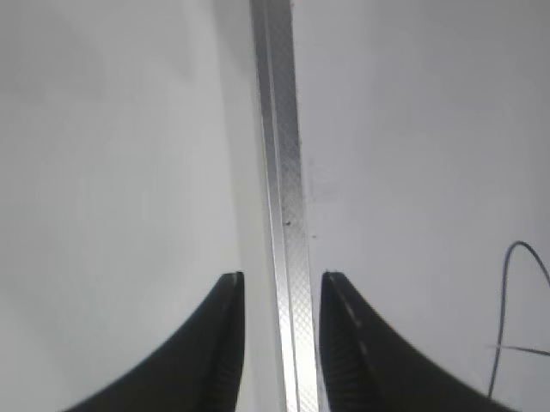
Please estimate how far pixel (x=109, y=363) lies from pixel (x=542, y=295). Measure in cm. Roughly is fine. 21
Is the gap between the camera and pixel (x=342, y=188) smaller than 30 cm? Yes.
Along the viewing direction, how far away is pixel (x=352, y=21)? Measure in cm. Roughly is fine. 18
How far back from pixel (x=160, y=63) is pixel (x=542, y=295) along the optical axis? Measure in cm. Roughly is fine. 3
